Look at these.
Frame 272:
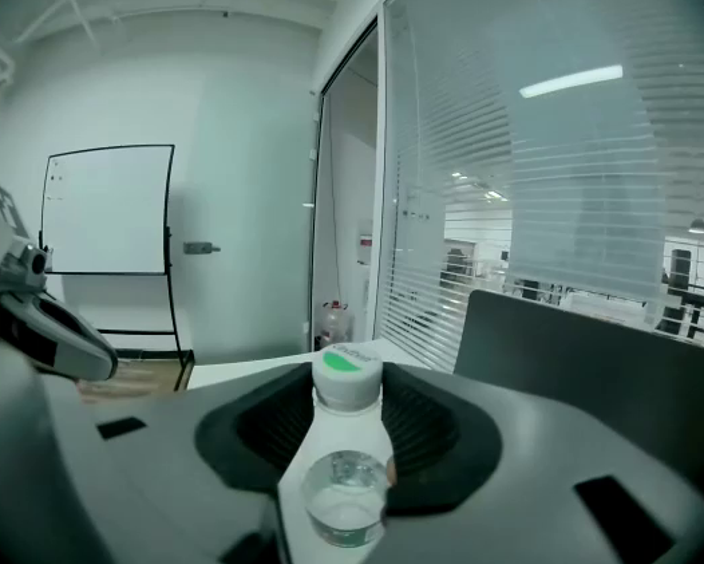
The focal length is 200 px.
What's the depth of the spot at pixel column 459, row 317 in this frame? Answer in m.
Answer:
0.477 meters
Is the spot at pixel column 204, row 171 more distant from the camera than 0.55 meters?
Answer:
yes
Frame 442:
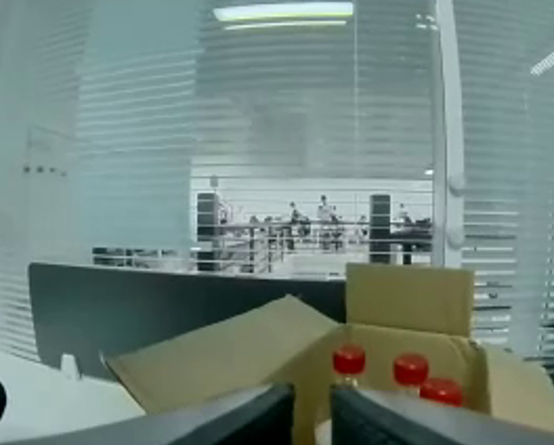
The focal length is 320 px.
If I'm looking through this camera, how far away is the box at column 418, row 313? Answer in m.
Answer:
0.376 meters
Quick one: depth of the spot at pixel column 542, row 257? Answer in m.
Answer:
0.477 meters
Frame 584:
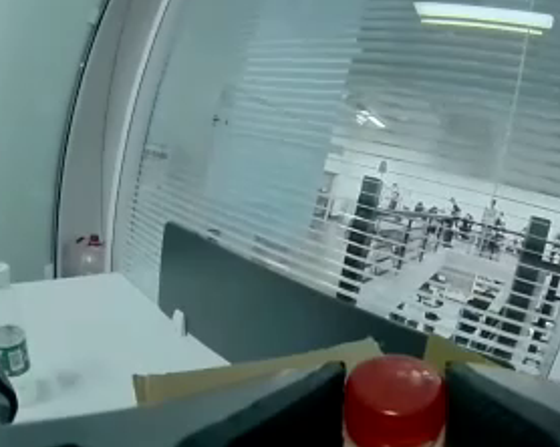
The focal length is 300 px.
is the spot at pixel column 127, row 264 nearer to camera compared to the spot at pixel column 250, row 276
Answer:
no
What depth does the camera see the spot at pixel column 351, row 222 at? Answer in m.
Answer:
0.552 meters
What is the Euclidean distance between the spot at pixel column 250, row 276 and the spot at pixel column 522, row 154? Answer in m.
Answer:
0.538 meters
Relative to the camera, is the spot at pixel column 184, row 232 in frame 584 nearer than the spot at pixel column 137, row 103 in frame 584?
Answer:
yes
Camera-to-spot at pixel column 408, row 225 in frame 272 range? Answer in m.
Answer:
0.639 meters
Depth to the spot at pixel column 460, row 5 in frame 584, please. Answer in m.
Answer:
0.391 meters
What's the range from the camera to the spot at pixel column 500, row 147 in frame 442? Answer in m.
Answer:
0.491 meters
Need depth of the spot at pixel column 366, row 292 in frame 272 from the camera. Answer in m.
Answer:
1.911 meters
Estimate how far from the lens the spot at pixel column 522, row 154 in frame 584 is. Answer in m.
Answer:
0.344 meters
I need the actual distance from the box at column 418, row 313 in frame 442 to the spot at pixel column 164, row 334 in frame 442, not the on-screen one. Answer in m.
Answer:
0.452 meters
